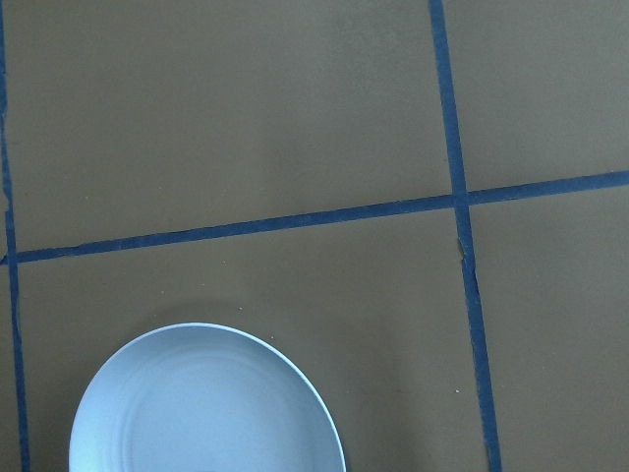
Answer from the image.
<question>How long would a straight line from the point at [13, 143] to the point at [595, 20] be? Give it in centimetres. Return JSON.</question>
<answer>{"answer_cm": 50.5}</answer>
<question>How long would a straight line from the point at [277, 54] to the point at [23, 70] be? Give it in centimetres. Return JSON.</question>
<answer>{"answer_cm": 25.0}</answer>
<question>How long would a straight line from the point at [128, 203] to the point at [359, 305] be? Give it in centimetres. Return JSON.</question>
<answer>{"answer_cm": 22.1}</answer>
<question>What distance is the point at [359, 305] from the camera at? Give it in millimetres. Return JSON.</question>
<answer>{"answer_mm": 359}</answer>
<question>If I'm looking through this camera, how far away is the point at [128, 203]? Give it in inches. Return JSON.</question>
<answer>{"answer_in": 15.8}</answer>
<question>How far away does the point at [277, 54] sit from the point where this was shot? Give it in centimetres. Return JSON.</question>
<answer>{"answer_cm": 37.9}</answer>
